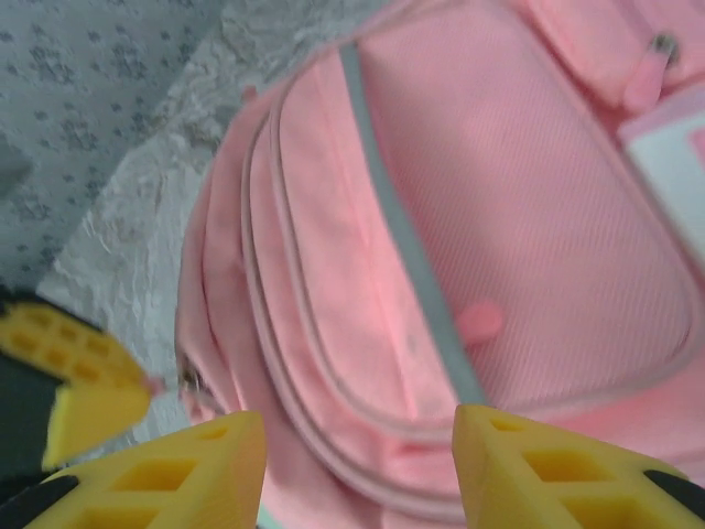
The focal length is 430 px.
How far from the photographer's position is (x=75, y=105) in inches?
20.67

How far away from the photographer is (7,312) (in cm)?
17.2

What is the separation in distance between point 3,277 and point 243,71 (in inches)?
17.08

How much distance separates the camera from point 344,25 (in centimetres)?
41.6

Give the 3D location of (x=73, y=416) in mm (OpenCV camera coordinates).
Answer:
(-107, 58, 162)

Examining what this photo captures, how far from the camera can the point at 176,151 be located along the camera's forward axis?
19.24 inches

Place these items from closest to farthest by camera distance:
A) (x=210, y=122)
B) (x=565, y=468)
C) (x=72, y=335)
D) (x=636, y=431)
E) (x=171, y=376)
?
1. (x=565, y=468)
2. (x=636, y=431)
3. (x=72, y=335)
4. (x=171, y=376)
5. (x=210, y=122)

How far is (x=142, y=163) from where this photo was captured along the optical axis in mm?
515

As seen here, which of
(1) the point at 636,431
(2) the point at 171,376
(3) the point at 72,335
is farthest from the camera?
(2) the point at 171,376

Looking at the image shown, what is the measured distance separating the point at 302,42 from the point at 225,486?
45.7cm

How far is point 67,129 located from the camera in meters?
0.533

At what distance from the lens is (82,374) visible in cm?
16.8

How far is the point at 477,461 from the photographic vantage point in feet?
0.243

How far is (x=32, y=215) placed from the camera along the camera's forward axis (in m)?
0.559

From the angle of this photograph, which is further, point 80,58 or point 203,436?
point 80,58

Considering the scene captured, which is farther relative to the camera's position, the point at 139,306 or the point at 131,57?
the point at 131,57

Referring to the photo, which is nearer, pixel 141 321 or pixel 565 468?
pixel 565 468

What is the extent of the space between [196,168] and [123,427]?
1.112 ft

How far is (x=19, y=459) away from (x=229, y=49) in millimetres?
475

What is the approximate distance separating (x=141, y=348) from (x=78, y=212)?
296 millimetres

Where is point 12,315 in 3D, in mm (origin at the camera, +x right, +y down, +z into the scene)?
(-139, 21, 173)

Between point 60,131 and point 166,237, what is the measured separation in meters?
0.231

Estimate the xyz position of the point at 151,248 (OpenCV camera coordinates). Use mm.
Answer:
(-218, -16, 459)
